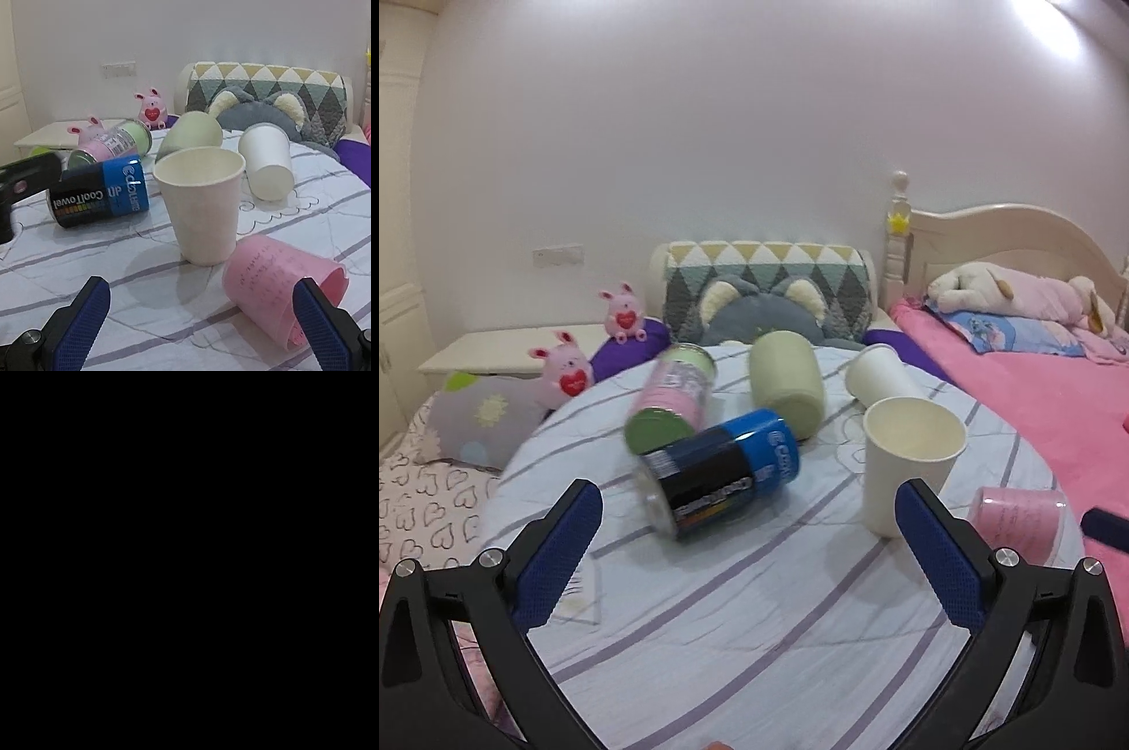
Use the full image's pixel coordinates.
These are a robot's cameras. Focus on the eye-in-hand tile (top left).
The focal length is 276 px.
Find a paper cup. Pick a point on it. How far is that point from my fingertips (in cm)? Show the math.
Where the fingertips would meet: pixel (202, 284), depth ≈ 12.9 cm
Paper cup: pixel (203, 207), depth ≈ 19.8 cm
Forward = object depth - fingertip depth = 19.8 - 12.9 = 6.9 cm
Right of the fingertips ≈ 0.1 cm
Down from the fingertips ≈ -3.8 cm
Total distance = √(forward² + right² + down²) = √(6.9² + 0.1² + (-3.8)²) = 7.9 cm
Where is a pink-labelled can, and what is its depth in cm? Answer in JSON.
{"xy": [111, 147], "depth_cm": 34.7}
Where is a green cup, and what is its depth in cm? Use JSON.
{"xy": [194, 133], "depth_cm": 35.3}
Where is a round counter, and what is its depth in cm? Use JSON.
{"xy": [161, 349], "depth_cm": 17.1}
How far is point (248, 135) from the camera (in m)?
0.344
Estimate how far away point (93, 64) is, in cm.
136.4
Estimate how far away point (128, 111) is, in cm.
148.2
